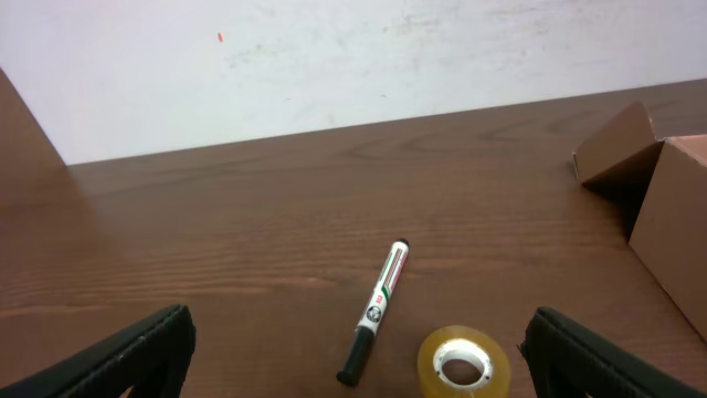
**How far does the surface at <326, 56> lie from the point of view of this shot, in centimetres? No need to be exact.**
around 54 centimetres

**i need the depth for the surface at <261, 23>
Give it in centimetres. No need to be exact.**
around 52 centimetres

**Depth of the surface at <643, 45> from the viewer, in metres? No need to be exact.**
around 0.53 metres

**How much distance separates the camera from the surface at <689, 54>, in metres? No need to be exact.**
around 0.54 metres

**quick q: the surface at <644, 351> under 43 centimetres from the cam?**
yes

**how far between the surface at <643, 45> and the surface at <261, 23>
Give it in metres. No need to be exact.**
around 0.57 metres

